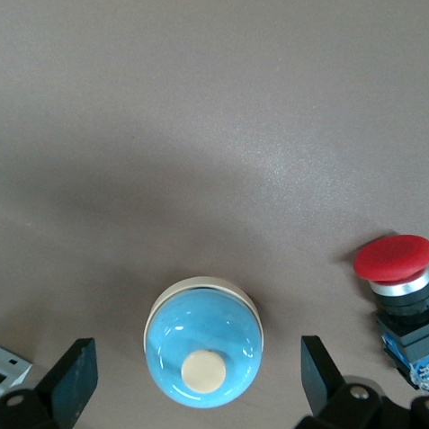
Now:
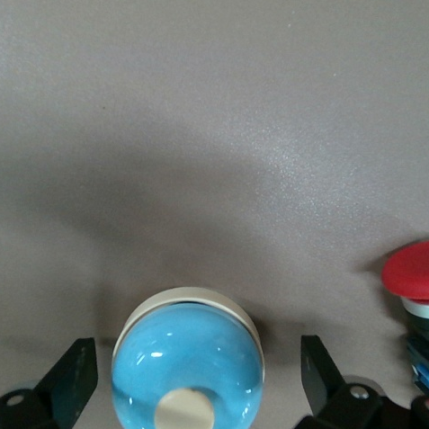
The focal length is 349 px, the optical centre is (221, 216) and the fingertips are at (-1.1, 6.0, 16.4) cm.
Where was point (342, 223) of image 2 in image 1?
[322, 223]
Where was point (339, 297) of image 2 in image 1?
[322, 282]
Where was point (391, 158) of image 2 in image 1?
[361, 171]
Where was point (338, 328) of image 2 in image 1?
[322, 307]
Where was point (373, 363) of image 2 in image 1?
[351, 335]
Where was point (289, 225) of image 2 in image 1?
[280, 226]
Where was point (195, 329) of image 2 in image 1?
[209, 308]
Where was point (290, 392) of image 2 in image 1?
[283, 359]
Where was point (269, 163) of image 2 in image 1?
[264, 177]
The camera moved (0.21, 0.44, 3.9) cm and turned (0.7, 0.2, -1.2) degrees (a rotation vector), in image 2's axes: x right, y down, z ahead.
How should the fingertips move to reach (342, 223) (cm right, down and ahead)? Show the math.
Match in image 1: (322, 223)
Lens distortion: small
Corrected for the turn = (322, 223) rotated by (-0.7, -0.2, 1.2) degrees = (321, 229)
Shift in x = 321 - 342 = -21 px
Pixels from centre = 321 - 221 = 100 px
Depth = (focal length · move right - pixels from centre · move ahead) / shift = (349 · 0.21 - 100 · 3.9) / (-21) = (73.29 - 390) / (-21) = -316.71 / (-21) = 15.1 cm
Right of the camera = (x - centre x) · depth / focal length = (342 - 221) · 15.1 / 349 = 5.2 cm
Down from the camera = (y - centre y) · depth / focal length = (223 - 216) · 15.1 / 349 = 0.3 cm
Offset = (right, down, depth) - fingertips = (5.2, 0.3, 15.1) - (-1.1, 6.0, 16.4) = (6.3, -5.7, -1.3) cm
Would closing now pinch that exact spot? no
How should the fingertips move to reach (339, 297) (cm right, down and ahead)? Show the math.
Match in image 1: (322, 282)
Lens distortion: small
Corrected for the turn = (322, 282) rotated by (-0.7, -0.2, 1.2) degrees = (319, 288)
Shift in x = 319 - 339 = -20 px
Pixels from centre = 319 - 221 = 98 px
Depth = (focal length · move right - pixels from centre · move ahead) / shift = (349 · 0.21 - 98 · 3.9) / (-20) = (73.29 - 382.2) / (-20) = -308.91 / (-20) = 15.4 cm
Right of the camera = (x - centre x) · depth / focal length = (339 - 221) · 15.4 / 349 = 5.2 cm
Down from the camera = (y - centre y) · depth / focal length = (297 - 216) · 15.4 / 349 = 3.6 cm
Offset = (right, down, depth) - fingertips = (5.2, 3.6, 15.4) - (-1.1, 6.0, 16.4) = (6.3, -2.4, -1.0) cm
Would closing now pinch that exact spot? no
